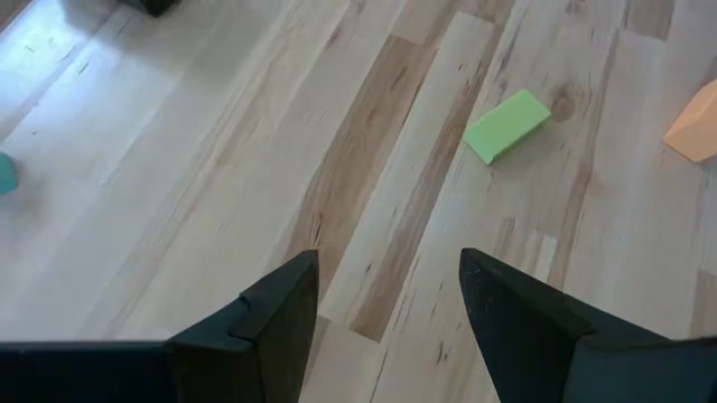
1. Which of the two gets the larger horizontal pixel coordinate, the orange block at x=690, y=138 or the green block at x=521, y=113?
the orange block
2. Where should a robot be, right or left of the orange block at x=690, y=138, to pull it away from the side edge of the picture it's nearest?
left
